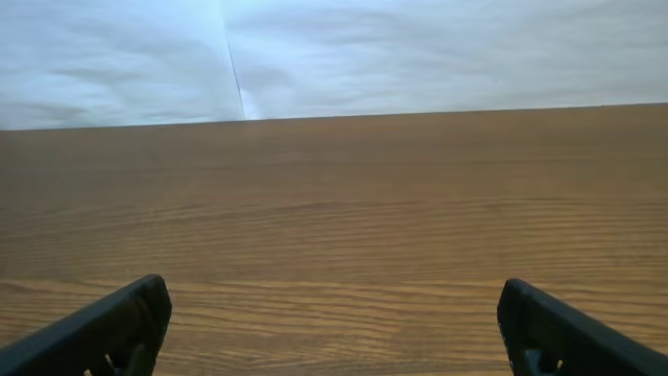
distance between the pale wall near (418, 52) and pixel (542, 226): 34.0 centimeters
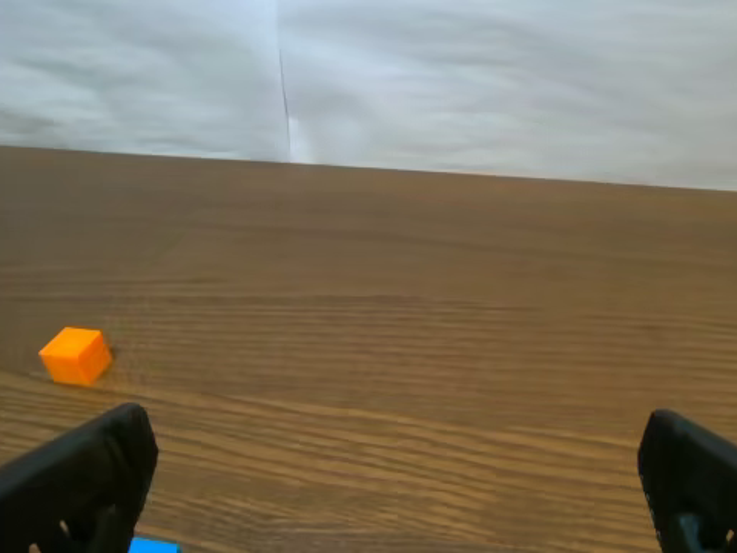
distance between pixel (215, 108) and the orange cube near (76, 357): 40.3 centimeters
